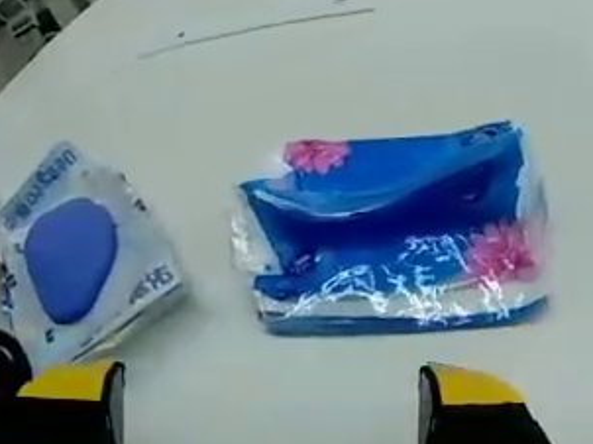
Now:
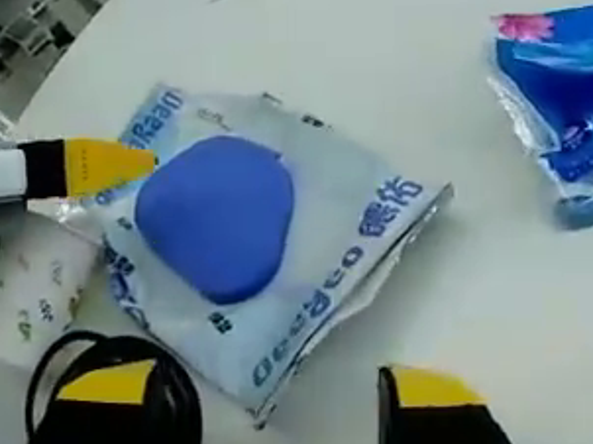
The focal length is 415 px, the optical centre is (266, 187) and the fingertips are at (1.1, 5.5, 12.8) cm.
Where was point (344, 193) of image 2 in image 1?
[137, 267]
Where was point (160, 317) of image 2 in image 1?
[21, 322]
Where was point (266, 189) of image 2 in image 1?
[99, 249]
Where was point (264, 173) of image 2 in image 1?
[101, 237]
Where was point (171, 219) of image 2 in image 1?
[43, 253]
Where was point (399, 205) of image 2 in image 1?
[152, 287]
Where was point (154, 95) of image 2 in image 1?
[57, 149]
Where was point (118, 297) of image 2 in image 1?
[3, 302]
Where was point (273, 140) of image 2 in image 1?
[116, 212]
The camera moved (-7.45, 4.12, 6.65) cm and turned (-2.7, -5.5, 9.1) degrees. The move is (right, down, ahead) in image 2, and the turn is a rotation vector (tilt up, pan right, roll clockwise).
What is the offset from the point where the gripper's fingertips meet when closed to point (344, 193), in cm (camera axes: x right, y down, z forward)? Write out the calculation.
Same point in image 1: (137, 267)
Lens distortion: small
With the camera's turn undone = (137, 267) rotated by (2.7, 5.5, -9.1) degrees = (192, 261)
Shift in x = 192 - 344 = -152 px
Pixels from centre = 192 - 266 = -74 px
Depth = (focal length * move right - pixels from centre * move ahead) / shift = (415 * (-7.45) - (-74) * 6.65) / (-152) = (-3091.75 - (-492.1)) / (-152) = -2599.65 / (-152) = 17.1 cm
Right of the camera = (x - centre x) * depth / focal length = (344 - 266) * 17.1 / 415 = 3.2 cm
Down from the camera = (y - centre y) * depth / focal length = (193 - 187) * 17.1 / 415 = 0.2 cm
From the fingertips = (right, down, depth) - fingertips = (3.2, 0.2, 17.1) - (1.1, 5.5, 12.8) = (2.1, -5.3, 4.3) cm
If I closed now, would that point be between the fingertips? no
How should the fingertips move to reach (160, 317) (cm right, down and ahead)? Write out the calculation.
Same point in image 1: (21, 322)
Lens distortion: too large to triangulate
Depth by eye ~ 17.8 cm
Right of the camera ~ -4.8 cm
Down from the camera ~ 5.9 cm
From the fingertips = (right, down, depth) - fingertips = (-4.8, 5.9, 17.8) - (1.1, 5.5, 12.8) = (-5.9, 0.4, 5.0) cm
If I closed now, would that point be between the fingertips? no
